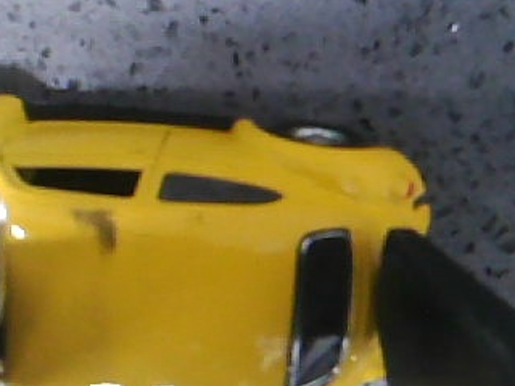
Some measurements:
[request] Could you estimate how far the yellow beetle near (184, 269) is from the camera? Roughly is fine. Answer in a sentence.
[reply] In camera coordinates, the yellow beetle near (184, 269) has a depth of 11 centimeters.
